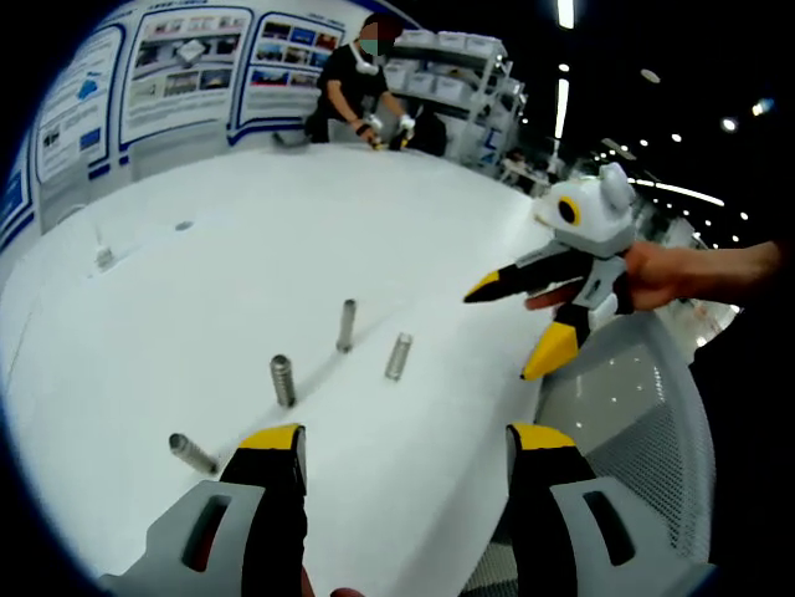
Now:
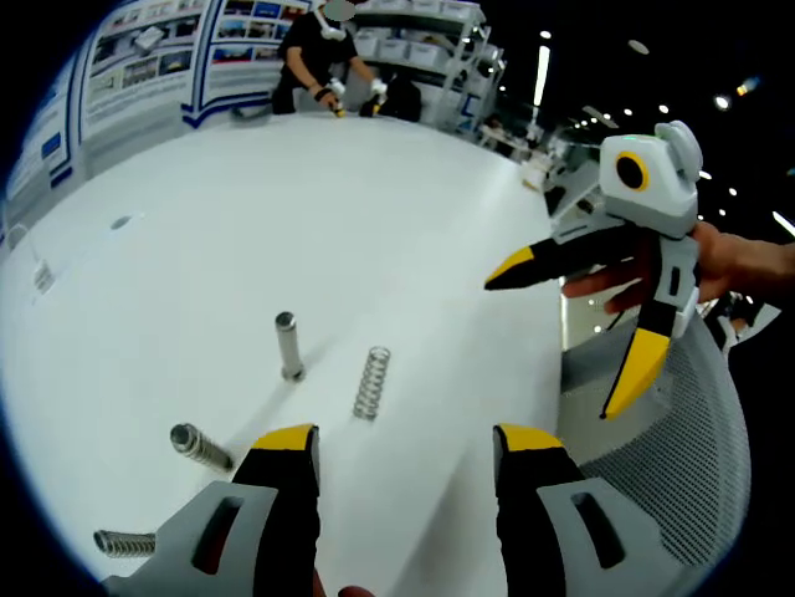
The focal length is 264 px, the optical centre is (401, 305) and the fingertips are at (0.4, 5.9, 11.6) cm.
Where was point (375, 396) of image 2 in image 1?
[400, 366]
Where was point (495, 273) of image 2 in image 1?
[472, 289]
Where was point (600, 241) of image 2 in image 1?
[552, 264]
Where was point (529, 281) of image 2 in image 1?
[497, 296]
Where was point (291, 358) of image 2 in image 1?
[345, 334]
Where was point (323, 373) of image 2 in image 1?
[364, 350]
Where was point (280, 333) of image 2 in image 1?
[344, 311]
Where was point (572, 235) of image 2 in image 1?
[530, 261]
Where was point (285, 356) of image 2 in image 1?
[342, 331]
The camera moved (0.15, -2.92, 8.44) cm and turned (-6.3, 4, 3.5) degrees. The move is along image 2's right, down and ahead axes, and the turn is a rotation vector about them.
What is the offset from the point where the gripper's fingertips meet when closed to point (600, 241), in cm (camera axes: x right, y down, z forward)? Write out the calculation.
Same point in image 1: (552, 264)
Lens distortion: too large to triangulate
Depth ≈ 15.1 cm
Right of the camera ≈ 14.7 cm
Down from the camera ≈ -4.7 cm
Offset = (right, down, depth) − fingertips = (14.7, -4.7, 15.1) − (0.4, 5.9, 11.6) = (14.3, -10.6, 3.5) cm
Between the fingers? no
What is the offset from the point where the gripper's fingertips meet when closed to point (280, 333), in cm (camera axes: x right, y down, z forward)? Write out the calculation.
Same point in image 1: (344, 311)
Lens distortion: small
With the camera's turn undone = (344, 311) rotated by (6.3, -4, -3.5) degrees = (324, 286)
Parallax in y = 286 − 333 = -47 px
Pixels from centre = 286 − 305 = -19 px
Depth = (focal length × move down − pixels from centre × move ahead) / parallax = (264 × (-2.92) − (-19) × 8.44) / (-47) = (-770.88 − (-160.36)) / (-47) = -610.52 / (-47) = 13.0 cm
Right of the camera ≈ -6.5 cm
Down from the camera ≈ 1.5 cm
Offset = (right, down, depth) − fingertips = (-6.5, 1.5, 13.0) − (0.4, 5.9, 11.6) = (-6.9, -4.4, 1.4) cm
Between the fingers? no
